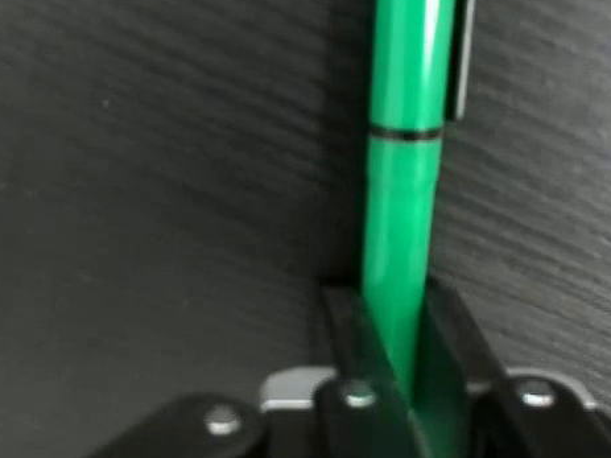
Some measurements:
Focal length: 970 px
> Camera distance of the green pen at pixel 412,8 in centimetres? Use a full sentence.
The camera sees the green pen at pixel 412,8 at a depth of 14.2 centimeters.
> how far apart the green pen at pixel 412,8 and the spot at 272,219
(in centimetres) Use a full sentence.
Between the green pen at pixel 412,8 and the spot at 272,219, the distance is 4.2 centimeters.
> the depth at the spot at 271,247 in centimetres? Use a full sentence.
The spot at 271,247 is at a depth of 16.3 centimeters.
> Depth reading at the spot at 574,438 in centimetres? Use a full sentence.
The spot at 574,438 appears at a camera distance of 12.0 centimeters.
